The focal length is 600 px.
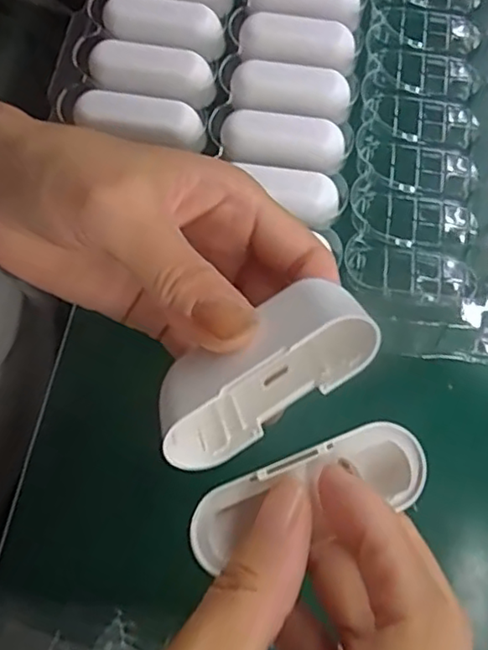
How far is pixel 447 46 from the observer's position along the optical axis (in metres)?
0.323

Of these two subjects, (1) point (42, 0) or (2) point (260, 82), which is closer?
(2) point (260, 82)

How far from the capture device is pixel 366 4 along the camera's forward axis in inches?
12.20

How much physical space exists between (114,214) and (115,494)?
0.193 m

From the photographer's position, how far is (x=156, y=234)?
0.587 feet

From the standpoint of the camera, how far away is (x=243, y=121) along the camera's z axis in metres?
0.294

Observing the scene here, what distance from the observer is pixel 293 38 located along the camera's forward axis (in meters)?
0.301

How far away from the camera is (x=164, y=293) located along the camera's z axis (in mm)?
180

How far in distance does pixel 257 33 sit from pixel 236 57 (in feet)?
0.060

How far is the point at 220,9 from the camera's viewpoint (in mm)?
312

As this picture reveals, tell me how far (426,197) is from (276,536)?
0.208 meters

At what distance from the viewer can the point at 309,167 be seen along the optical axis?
28.9 cm

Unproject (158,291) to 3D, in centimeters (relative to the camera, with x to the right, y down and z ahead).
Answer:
(-2.3, -1.3, 18.0)

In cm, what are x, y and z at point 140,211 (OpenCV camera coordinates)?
(-2.9, -3.6, 17.9)

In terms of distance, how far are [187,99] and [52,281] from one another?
0.423 feet

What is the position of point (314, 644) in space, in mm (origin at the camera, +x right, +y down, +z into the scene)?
(22, 84, 179)

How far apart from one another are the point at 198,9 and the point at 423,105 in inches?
5.33

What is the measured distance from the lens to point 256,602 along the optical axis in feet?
0.495

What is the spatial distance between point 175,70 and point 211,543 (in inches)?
9.09
